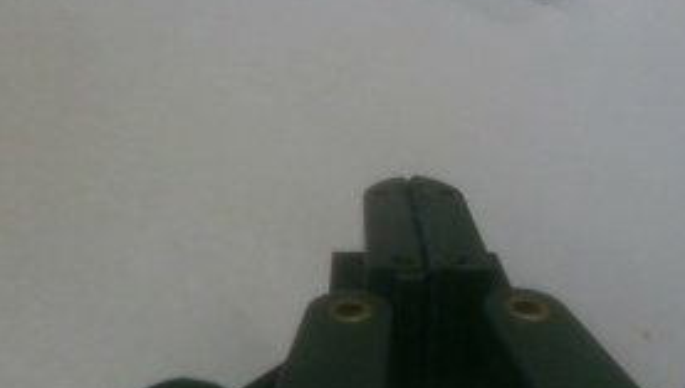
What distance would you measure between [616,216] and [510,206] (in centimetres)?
4.2

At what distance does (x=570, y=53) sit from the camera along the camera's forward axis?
0.251 meters

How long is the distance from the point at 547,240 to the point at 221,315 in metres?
0.116

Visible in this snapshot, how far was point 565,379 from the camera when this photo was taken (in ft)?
0.191

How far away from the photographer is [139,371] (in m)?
0.157

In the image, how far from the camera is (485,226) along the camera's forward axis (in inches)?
7.62

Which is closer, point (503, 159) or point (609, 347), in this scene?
point (609, 347)

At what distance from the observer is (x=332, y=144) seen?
0.684ft

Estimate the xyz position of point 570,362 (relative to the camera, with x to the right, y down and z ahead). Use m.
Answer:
(0.026, 0.019, 0.061)

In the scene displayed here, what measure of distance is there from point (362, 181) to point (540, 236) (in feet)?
0.222

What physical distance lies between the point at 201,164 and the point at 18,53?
0.315 feet

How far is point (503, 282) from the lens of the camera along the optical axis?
0.266 ft

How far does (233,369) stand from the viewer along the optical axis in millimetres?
159

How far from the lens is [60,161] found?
0.194 meters

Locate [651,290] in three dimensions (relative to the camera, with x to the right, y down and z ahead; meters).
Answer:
(0.108, 0.034, 0.184)

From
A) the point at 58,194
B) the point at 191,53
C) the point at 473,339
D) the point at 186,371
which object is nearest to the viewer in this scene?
the point at 473,339

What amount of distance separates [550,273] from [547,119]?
0.073 meters

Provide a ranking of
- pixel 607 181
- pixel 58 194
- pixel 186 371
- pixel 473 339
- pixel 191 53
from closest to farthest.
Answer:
pixel 473 339 < pixel 186 371 < pixel 58 194 < pixel 607 181 < pixel 191 53

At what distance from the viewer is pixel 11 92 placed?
8.25 inches

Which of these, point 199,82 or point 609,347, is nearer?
point 609,347

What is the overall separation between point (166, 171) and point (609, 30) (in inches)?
8.70

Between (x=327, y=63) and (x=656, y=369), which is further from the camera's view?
(x=327, y=63)

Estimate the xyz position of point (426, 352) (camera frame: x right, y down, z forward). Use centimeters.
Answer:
(1.3, 2.4, 8.0)
